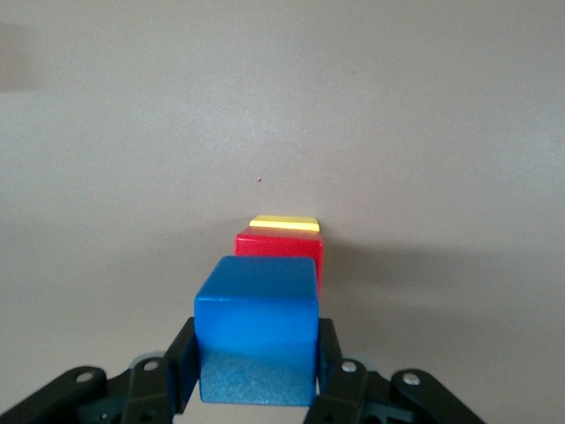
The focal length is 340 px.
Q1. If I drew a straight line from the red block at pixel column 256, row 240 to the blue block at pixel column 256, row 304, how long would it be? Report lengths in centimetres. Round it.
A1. 6 centimetres.

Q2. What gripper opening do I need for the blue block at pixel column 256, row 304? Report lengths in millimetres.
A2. 49 millimetres.

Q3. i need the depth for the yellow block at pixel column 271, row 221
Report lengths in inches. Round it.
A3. 10 inches.

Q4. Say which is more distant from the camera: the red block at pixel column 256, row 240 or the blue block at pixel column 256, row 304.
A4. The red block.

